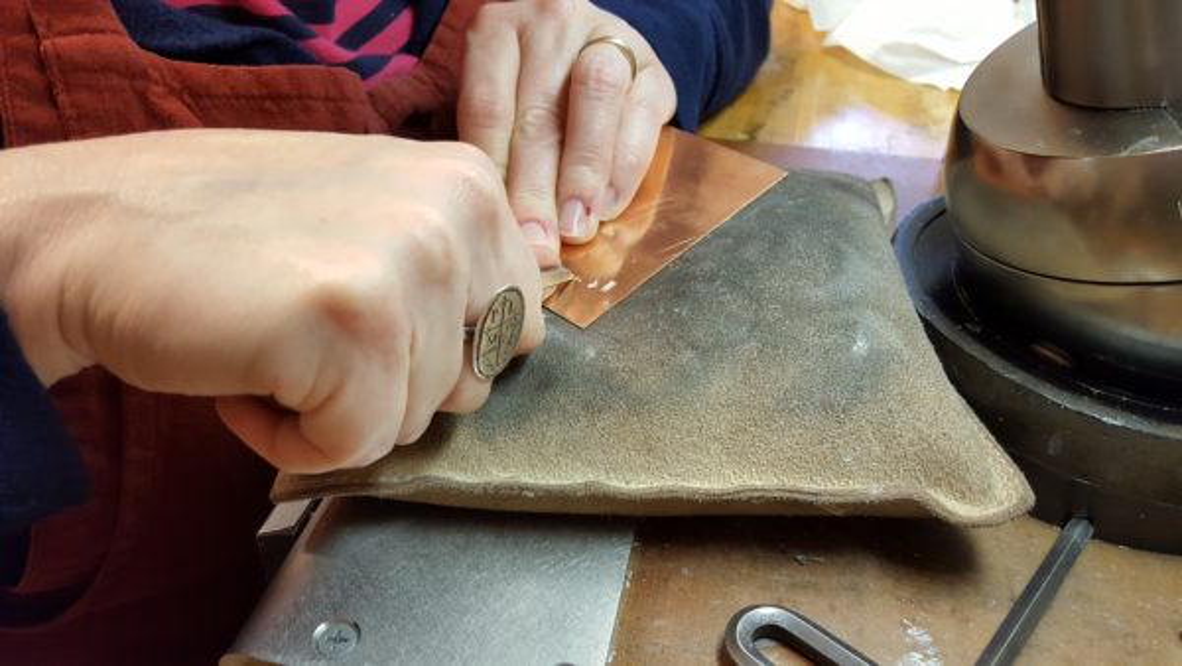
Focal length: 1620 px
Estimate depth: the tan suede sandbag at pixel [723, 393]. Around 36.7 centimetres.
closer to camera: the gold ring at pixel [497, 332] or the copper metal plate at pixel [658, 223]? I'd say the gold ring.
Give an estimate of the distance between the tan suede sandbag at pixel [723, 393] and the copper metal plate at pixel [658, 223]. The distance is about 8.1 centimetres.
